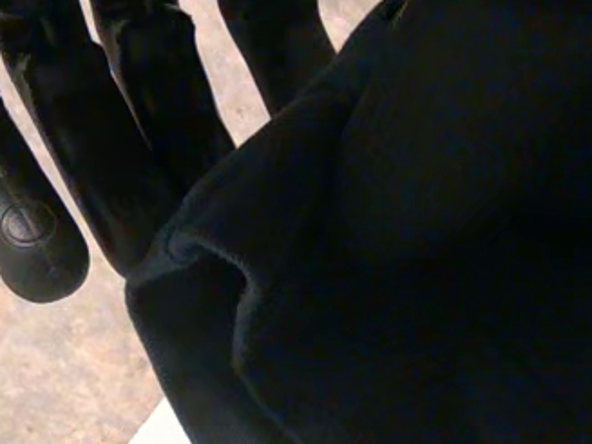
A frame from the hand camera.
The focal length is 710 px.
The actual distance between the point at (53, 352) and the point at (122, 352) is close to 0.051 m.
The distance from the camera to the point at (31, 379) is 0.506 m.
The z-distance from the camera to the point at (62, 434) is 0.513 m.
The distance between the lens and the point at (122, 352) is 0.524 m.
The picture puts the point at (2, 328) at a depth of 0.499 m.
